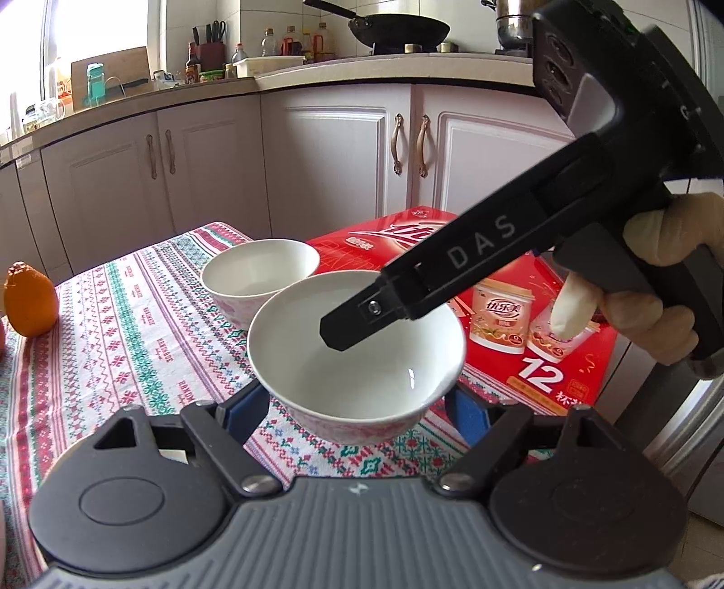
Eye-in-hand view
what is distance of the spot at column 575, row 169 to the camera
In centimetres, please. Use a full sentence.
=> The distance between the lens and the spot at column 575, row 169 is 7.4 cm.
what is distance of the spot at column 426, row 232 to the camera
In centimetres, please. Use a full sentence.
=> The distance between the lens and the spot at column 426, row 232 is 52.1 cm.
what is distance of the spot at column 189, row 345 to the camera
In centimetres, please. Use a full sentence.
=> The distance between the lens and the spot at column 189, row 345 is 28.4 cm.
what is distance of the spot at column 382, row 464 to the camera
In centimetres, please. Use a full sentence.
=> The distance between the lens and the spot at column 382, row 464 is 19.5 cm.
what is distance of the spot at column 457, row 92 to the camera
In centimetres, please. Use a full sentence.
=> The distance between the lens and the spot at column 457, row 92 is 57.0 cm.
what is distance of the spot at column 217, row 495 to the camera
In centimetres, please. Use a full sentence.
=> The distance between the lens and the spot at column 217, row 495 is 5.3 cm.
